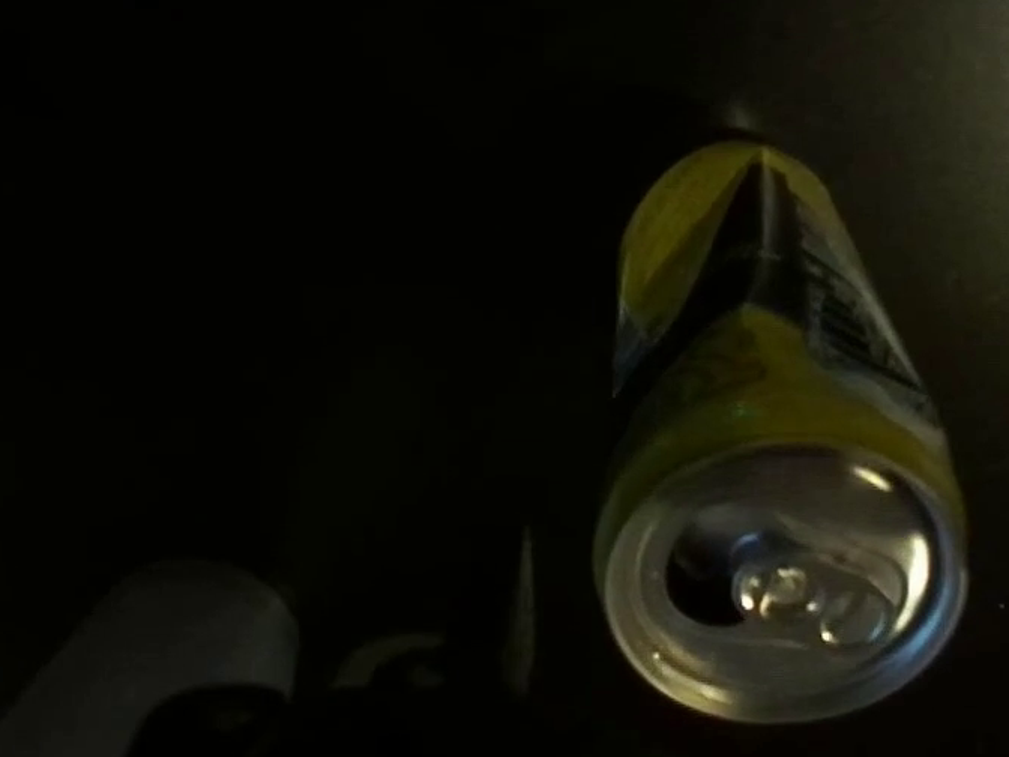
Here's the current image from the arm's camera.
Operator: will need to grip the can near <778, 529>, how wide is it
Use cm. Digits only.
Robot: 5.2
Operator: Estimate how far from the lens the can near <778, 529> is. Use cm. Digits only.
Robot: 16.1
